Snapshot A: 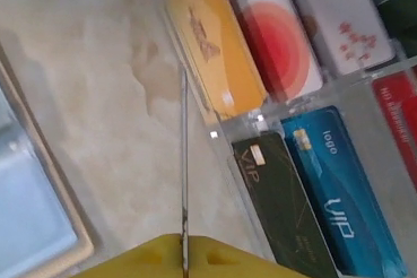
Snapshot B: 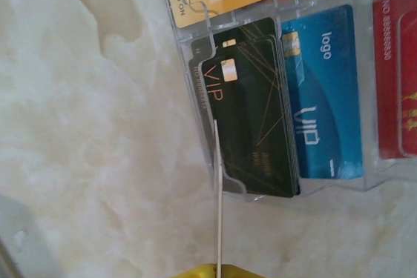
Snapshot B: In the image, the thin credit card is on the right.
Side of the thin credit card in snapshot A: right.
